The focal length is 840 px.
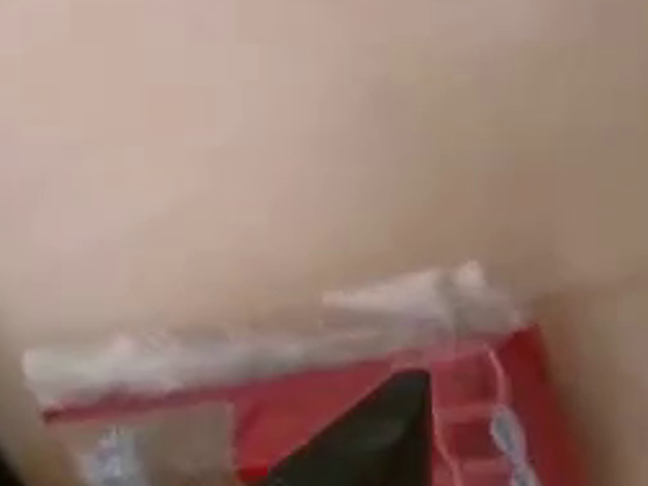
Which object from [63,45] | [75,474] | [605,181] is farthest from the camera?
[75,474]

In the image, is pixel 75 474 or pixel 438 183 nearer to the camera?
pixel 438 183

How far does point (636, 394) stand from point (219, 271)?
78 millimetres

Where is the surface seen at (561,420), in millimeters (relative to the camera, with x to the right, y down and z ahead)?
(42, 31, 142)

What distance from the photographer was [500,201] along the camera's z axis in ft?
0.444

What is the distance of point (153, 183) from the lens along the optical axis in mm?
157

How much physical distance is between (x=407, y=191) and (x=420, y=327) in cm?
2.5

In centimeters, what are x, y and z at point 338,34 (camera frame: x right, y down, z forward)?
(0.3, -3.3, 13.6)

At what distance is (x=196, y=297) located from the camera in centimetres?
16.2

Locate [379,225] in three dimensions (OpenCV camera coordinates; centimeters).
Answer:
(1.0, -0.3, 14.4)

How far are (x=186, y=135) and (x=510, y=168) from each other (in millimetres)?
57

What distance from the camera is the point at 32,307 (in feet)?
0.577

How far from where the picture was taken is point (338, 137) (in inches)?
5.58

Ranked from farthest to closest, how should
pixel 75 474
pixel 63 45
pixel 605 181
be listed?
pixel 75 474 > pixel 63 45 > pixel 605 181

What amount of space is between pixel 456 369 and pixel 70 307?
8.1 centimetres

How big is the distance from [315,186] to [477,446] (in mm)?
52

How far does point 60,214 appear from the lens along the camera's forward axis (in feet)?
0.545

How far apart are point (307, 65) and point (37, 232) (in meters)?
0.065

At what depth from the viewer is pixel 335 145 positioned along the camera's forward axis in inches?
5.61

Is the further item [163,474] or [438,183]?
[163,474]

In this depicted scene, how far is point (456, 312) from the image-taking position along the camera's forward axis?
144 millimetres

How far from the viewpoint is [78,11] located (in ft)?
0.493
